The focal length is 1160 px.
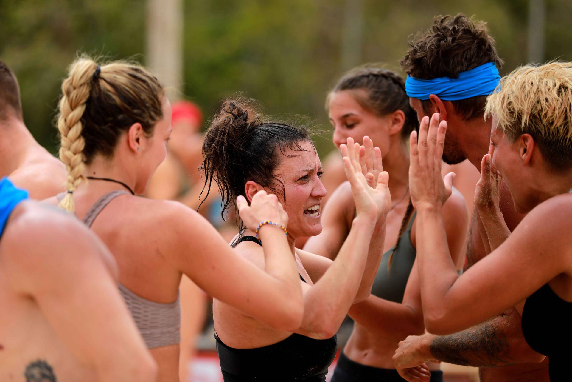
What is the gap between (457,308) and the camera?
4.19 m

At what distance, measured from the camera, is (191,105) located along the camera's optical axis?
58.5ft

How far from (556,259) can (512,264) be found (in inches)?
6.4

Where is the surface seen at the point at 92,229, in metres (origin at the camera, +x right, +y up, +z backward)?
(-0.62, -0.12, -3.71)

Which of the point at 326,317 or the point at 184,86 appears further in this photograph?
the point at 184,86

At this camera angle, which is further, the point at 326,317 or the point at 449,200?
the point at 449,200

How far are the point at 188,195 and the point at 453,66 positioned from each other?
998cm

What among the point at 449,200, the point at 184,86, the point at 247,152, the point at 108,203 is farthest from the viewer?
the point at 184,86

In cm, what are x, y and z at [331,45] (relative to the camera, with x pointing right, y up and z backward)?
(198, 638, -5097)

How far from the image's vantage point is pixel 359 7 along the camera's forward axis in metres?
51.2

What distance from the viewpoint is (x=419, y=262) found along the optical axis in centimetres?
455

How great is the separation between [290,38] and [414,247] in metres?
44.3

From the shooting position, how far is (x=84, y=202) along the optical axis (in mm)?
3859

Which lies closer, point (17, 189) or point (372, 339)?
point (17, 189)

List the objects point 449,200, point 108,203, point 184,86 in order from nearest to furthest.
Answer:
point 108,203
point 449,200
point 184,86

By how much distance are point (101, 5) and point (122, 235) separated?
35434mm

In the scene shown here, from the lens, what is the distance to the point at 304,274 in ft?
16.6

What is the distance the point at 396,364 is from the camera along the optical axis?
220 inches

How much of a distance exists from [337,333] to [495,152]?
1055 cm

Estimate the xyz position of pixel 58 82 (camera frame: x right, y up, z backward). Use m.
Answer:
(-6.87, 3.26, -35.12)

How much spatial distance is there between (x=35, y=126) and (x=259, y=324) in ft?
104

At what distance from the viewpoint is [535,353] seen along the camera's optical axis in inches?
196

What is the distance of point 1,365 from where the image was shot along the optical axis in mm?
3182
